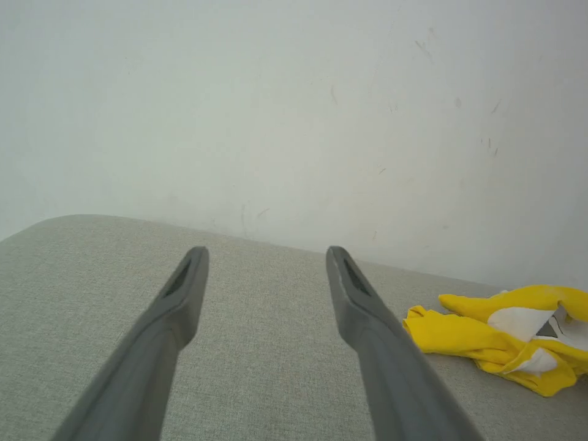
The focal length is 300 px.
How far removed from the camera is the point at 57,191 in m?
0.585

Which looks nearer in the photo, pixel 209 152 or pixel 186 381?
pixel 186 381

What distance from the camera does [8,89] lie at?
1.630 ft

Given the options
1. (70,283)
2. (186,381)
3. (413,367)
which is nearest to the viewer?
(413,367)

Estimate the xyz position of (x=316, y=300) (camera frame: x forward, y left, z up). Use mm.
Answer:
(347, -25, -90)

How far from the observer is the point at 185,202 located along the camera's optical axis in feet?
1.936

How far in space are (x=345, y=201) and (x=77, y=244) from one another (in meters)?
0.434

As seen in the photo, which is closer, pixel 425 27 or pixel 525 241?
pixel 425 27

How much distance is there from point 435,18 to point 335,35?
149 millimetres

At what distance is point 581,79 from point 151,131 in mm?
723

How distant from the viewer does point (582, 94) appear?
19.25 inches

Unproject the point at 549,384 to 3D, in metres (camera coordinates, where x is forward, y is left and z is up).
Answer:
(0.281, -0.233, -0.150)

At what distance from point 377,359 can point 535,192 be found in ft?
2.153

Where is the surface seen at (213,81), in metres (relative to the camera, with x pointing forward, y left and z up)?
(0.494, 0.135, 0.233)

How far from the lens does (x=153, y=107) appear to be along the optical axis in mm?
513

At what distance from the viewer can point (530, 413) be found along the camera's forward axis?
0.863 feet

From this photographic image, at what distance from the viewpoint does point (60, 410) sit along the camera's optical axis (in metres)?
0.191

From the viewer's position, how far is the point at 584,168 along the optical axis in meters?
0.541

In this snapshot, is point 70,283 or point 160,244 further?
point 160,244

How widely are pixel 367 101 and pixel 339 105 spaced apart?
46 millimetres

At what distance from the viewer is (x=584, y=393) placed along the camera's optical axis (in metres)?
0.298

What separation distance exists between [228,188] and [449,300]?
40.5 centimetres

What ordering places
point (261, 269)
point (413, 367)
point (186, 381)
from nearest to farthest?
point (413, 367) < point (186, 381) < point (261, 269)
